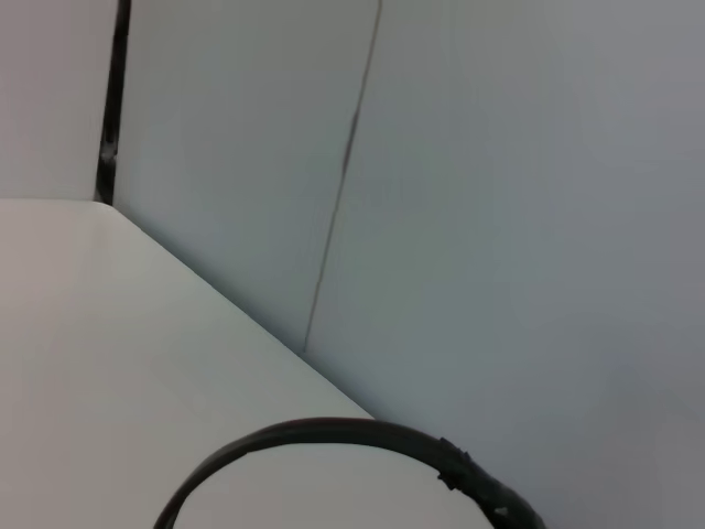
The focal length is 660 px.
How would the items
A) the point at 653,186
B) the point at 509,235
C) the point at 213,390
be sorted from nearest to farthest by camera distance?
the point at 653,186, the point at 509,235, the point at 213,390

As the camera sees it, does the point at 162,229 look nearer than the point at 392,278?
No

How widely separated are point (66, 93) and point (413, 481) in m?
0.560

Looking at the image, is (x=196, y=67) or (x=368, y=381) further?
(x=196, y=67)

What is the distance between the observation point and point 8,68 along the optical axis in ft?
2.222

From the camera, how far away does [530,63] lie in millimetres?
396

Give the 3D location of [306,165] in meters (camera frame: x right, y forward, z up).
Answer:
(-0.044, 0.549, 0.083)

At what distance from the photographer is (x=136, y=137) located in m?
0.761

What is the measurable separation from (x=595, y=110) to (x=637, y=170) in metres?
0.041

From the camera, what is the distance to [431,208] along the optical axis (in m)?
0.459

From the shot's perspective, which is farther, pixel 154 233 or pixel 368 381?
pixel 154 233

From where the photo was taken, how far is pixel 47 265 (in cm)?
60.0

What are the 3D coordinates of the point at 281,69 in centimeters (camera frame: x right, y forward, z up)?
(-6.6, 56.2, 16.5)

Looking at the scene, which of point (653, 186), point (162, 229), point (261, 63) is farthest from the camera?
point (162, 229)

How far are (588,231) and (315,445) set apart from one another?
22.0 cm

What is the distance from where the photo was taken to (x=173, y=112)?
69.5 cm

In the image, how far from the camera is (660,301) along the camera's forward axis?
0.353 meters

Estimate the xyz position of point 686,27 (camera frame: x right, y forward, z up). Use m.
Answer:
(0.161, 0.332, 0.118)

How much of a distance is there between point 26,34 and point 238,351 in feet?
1.329

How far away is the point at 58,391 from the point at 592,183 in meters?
0.349

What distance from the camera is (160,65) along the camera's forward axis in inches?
27.79

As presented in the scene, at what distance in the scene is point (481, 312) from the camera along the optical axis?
0.435 meters

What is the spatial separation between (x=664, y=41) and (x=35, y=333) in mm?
446
